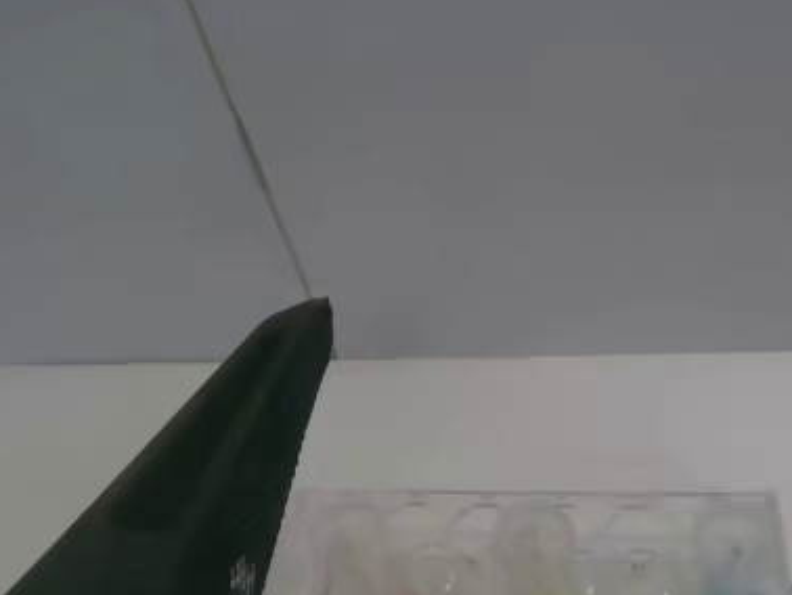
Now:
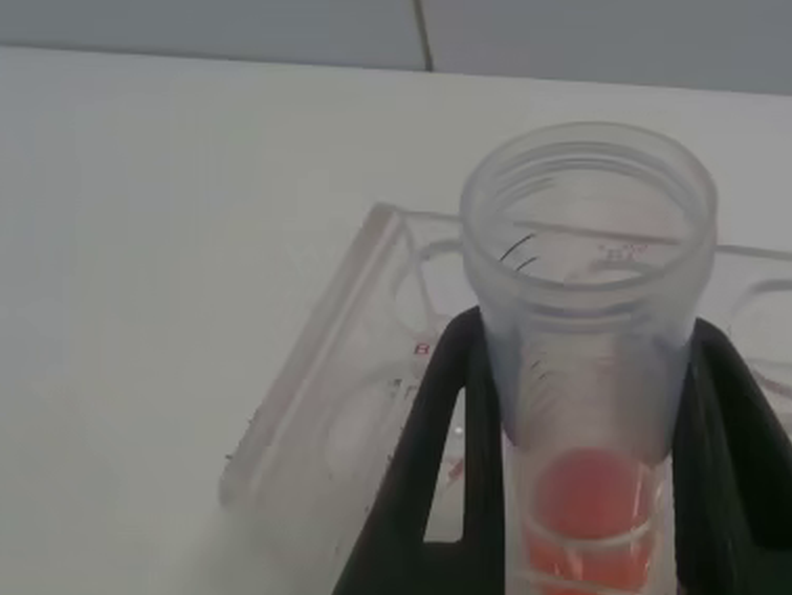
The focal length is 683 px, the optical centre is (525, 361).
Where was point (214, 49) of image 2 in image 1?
[193, 359]
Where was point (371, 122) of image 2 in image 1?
hidden
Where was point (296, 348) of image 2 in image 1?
hidden
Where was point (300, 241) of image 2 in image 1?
hidden
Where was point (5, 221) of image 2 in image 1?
[70, 497]
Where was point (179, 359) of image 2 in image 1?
hidden
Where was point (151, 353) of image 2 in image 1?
hidden
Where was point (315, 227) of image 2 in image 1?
hidden
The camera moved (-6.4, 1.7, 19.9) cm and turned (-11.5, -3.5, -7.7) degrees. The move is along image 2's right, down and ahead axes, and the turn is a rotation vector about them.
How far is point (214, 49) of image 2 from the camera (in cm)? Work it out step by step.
In image 1: (193, 359)
Lens distortion: small
Corrected for the turn = (193, 359) rotated by (11.5, 3.5, 7.7) degrees = (247, 180)
Parallax in y = 180 − 49 = 131 px
Pixels from centre = 180 − 361 = -181 px
Depth = (focal length × move down − pixels from centre × move ahead) / parallax = (683 × 1.7 − (-181) × 19.9) / 131 = (1161.1 − (-3601.9)) / 131 = 4763 / 131 = 36.4 cm
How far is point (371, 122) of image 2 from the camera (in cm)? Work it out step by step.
In image 1: hidden, so can't triangulate
Estimated depth ≈ 31.6 cm
